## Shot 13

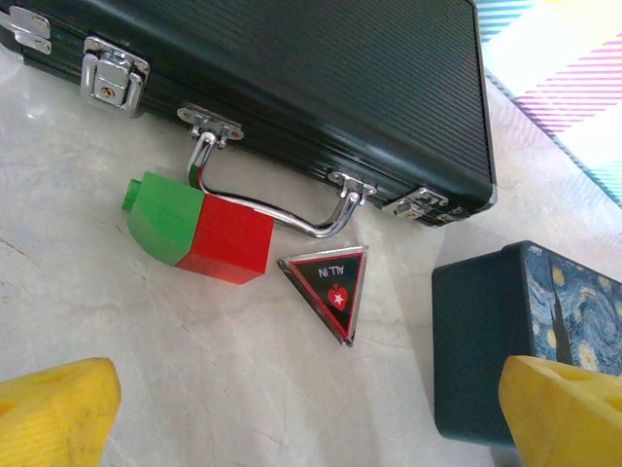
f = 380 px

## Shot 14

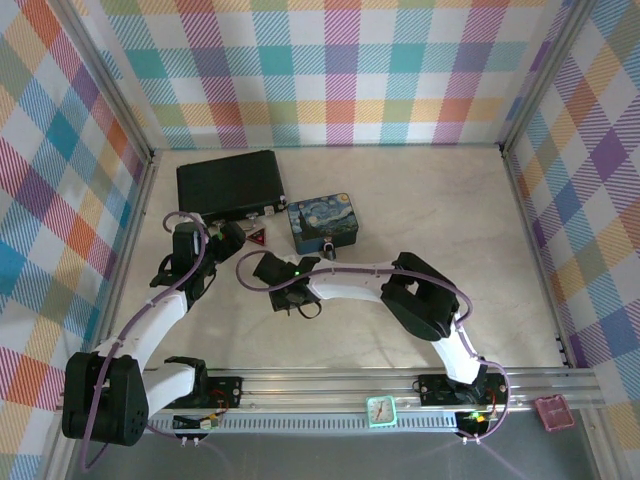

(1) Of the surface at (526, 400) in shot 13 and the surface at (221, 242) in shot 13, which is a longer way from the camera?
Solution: surface at (221, 242) in shot 13
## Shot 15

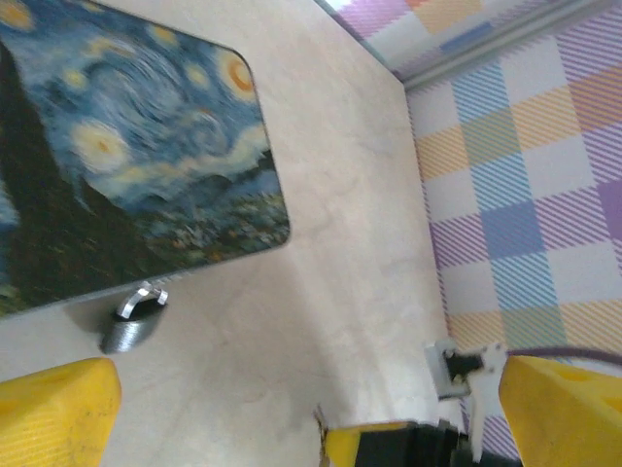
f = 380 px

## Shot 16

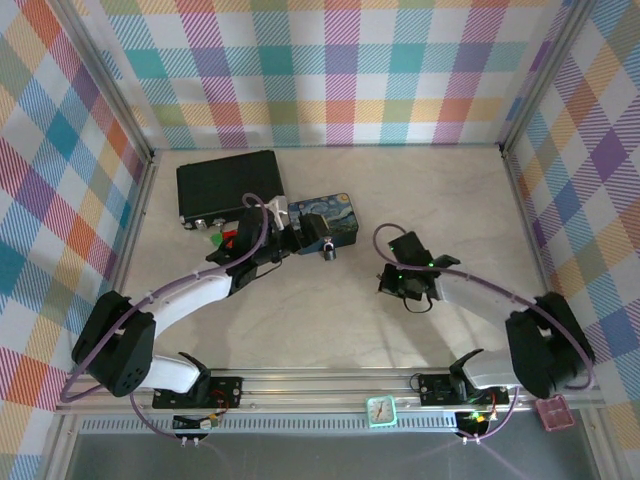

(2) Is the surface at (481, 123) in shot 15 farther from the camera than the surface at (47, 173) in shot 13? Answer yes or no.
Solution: yes
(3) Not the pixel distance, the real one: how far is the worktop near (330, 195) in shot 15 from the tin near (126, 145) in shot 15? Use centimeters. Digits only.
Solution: 29.3
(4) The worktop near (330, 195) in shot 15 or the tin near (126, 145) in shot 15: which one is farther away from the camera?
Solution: worktop
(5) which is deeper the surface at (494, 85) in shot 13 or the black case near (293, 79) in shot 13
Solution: surface at (494, 85) in shot 13
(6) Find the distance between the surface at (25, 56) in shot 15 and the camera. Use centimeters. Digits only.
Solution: 14.2
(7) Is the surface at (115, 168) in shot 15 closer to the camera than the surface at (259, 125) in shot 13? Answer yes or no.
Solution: yes
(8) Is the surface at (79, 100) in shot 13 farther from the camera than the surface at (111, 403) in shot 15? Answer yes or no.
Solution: yes
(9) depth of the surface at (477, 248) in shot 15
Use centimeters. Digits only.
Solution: 69.0
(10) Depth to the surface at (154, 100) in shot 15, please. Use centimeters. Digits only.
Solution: 18.3
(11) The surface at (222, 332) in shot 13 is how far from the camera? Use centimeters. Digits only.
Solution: 20.2
